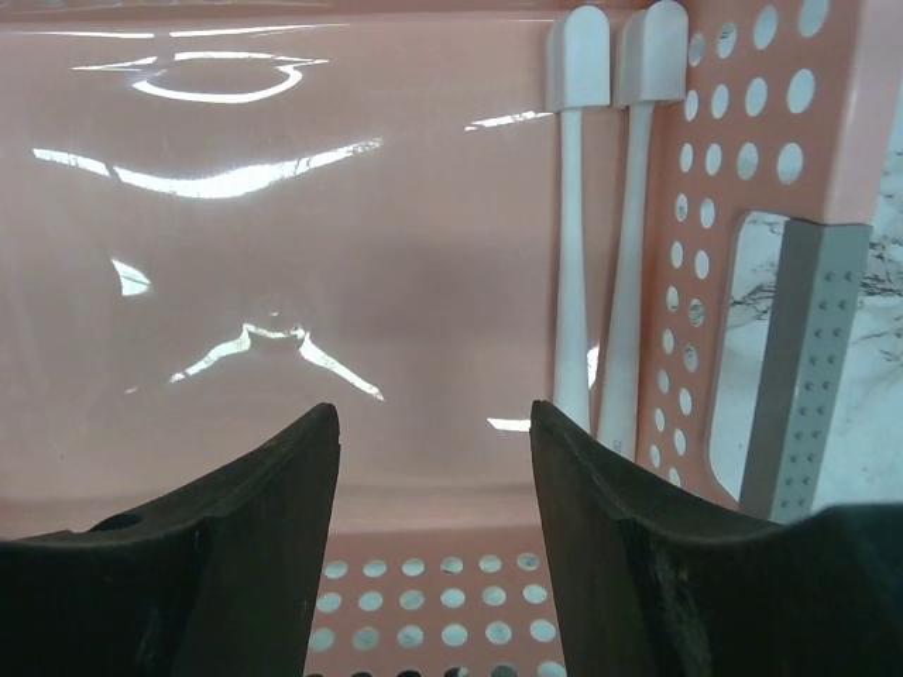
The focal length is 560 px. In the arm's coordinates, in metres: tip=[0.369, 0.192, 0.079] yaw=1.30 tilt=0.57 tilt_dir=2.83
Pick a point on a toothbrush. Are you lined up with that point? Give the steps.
Toothbrush: at (656, 34)
Going straight down, the gripper lands at: (437, 349)
Offset right in the picture ≈ 0.065 m
Offset up in the picture ≈ 0.099 m
Picture right, in the arm's axes = (cos(yaw), sin(yaw)) = (cos(1.30), sin(1.30)) = (0.267, 0.964)
Picture up, in the arm's axes = (-sin(yaw), cos(yaw)) = (-0.964, 0.267)
Move = offset right × picture right + offset up × picture up = 0.065 × (0.267, 0.964) + 0.099 × (-0.964, 0.267) = (-0.078, 0.089) m
New position = tip + move = (0.369, 0.192) + (-0.078, 0.089) = (0.291, 0.281) m
Length of the move = √((-0.078)² + 0.089²) = 0.118 m
Lined up (within 0.02 m)? 0.118 ≥ 0.02, so no
